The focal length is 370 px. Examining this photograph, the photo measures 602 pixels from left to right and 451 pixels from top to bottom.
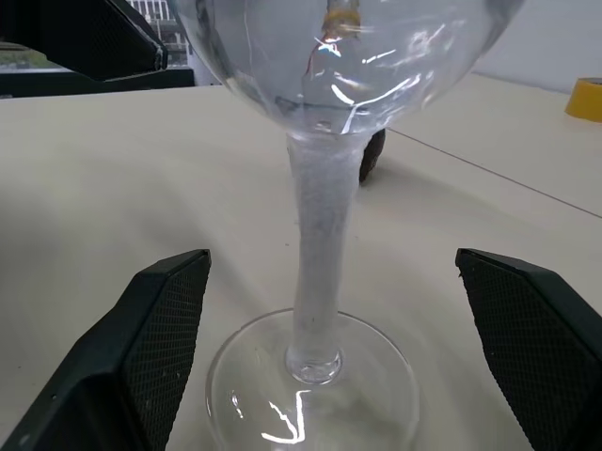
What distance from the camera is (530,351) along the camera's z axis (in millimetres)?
70

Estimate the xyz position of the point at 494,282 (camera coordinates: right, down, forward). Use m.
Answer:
(0.046, 0.013, 0.084)

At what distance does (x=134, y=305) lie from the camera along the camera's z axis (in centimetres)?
6.6

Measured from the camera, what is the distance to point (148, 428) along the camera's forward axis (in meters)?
0.062

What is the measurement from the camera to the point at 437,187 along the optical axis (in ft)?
0.904

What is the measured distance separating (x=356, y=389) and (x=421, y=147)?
0.282 metres

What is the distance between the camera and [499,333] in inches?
3.18

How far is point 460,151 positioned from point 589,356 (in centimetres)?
32.4

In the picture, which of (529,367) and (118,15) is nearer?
(529,367)

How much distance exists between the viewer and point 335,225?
0.284 ft

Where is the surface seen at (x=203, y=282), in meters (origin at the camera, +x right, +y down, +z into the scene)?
(-0.023, 0.014, 0.094)

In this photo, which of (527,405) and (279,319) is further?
(279,319)

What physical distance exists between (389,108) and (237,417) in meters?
0.104

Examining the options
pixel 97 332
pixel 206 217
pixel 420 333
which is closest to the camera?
pixel 97 332

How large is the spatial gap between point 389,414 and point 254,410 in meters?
0.044

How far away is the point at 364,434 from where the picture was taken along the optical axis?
4.52 inches

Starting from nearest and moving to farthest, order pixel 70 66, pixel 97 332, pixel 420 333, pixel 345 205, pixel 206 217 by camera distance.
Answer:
pixel 97 332
pixel 345 205
pixel 70 66
pixel 420 333
pixel 206 217

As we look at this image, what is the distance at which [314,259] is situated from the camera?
0.303 feet

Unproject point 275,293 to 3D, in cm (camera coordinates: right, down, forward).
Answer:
(-0.9, 3.0, 16.9)

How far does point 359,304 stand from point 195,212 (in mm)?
125

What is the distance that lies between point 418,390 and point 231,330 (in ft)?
0.241

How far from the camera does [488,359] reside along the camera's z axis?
8.5 centimetres

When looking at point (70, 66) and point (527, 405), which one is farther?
point (70, 66)
